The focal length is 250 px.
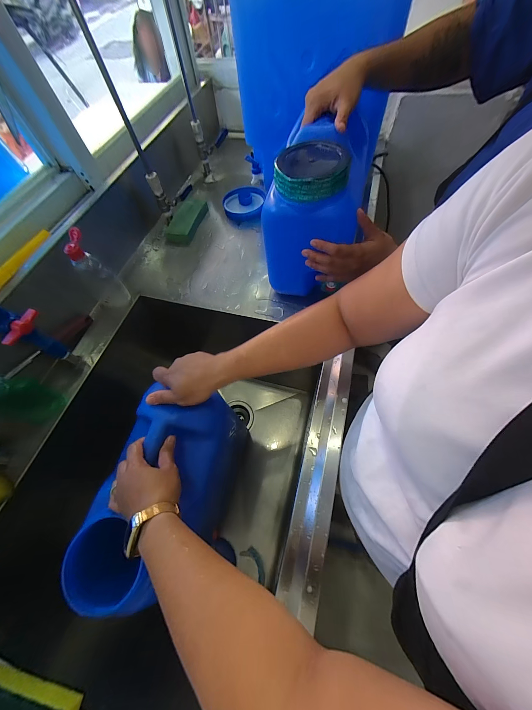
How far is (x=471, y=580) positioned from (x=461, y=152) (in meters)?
1.124

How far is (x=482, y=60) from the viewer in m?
0.411

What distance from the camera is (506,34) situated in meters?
0.372

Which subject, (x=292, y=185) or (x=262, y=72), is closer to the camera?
(x=292, y=185)

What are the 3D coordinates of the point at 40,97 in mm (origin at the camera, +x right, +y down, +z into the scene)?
(-414, -471, 458)

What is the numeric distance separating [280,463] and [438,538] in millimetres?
653

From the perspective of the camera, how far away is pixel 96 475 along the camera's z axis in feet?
2.384

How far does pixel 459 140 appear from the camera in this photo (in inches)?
30.32

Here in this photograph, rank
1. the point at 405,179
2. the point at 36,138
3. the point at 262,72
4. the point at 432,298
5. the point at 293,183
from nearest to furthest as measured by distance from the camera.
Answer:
1. the point at 432,298
2. the point at 293,183
3. the point at 36,138
4. the point at 262,72
5. the point at 405,179

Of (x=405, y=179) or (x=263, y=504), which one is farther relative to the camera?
(x=405, y=179)

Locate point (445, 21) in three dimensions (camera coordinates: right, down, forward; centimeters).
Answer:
(29.1, -53.9, 40.4)

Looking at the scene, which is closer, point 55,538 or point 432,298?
point 432,298

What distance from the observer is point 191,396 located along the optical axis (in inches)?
15.17

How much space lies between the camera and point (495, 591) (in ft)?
0.404

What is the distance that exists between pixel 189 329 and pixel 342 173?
696 millimetres

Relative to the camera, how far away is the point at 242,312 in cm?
55.8

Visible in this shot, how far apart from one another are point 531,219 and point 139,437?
0.493 meters

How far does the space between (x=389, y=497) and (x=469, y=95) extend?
3.459 feet

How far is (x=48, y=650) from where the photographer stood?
0.422 meters

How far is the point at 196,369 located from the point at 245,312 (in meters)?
0.222

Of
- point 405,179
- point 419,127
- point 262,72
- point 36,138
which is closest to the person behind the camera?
point 36,138

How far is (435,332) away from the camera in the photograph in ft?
0.630

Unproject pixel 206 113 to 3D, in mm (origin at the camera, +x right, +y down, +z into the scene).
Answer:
(-213, -856, 889)
